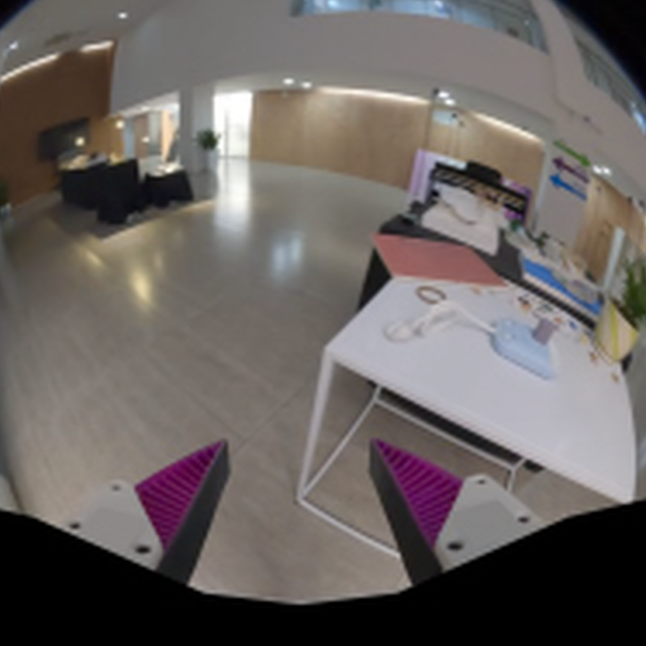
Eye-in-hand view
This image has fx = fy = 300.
**Question:** How far back from the lens is the spot at (67, 198)?
**Answer:** 12.4 feet

**Question:** How far apart, point to point, are the white table located at (433, 388) and the spot at (243, 423)?
**Answer:** 3.6 feet

**Question:** Depth-wise, which is further back, the spot at (88, 357) or the spot at (354, 305)?
**Answer:** The spot at (354, 305)

